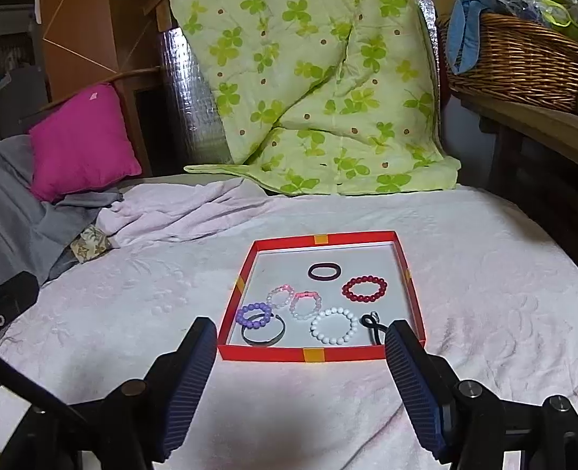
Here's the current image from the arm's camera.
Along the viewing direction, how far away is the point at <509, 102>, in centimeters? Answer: About 60.6 cm.
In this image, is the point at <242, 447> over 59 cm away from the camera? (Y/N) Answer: N.
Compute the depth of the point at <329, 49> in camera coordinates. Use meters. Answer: Somewhere near 0.937 m.
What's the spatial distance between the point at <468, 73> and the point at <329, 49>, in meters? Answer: Roughly 0.456 m.
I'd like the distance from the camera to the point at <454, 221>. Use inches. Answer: 25.6 in or so.
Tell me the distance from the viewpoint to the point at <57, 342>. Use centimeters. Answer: The depth is 47.6 cm.
